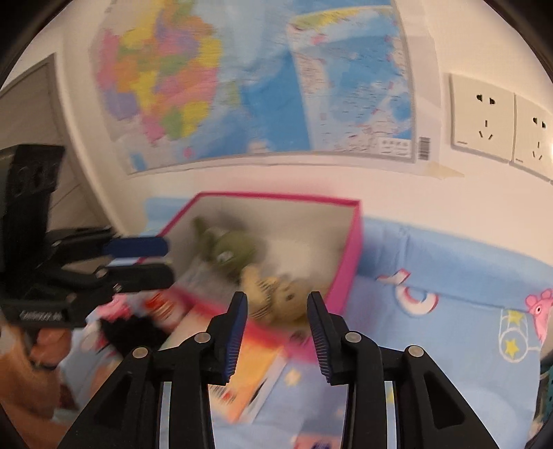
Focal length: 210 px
Q1. Depth-wise, how much farther is the green frog plush at 232,248 than the tan teddy bear at 277,301 (centimetres)? Number only.
A1. 6.2

Q2. What distance is the pink-edged box at 349,255 from the camera at (centimetres)? Number only.
A2. 21.0

Q3. Could you figure out which of the colourful picture book at 249,380 and the point at 155,163 is farther away?
A3. point at 155,163

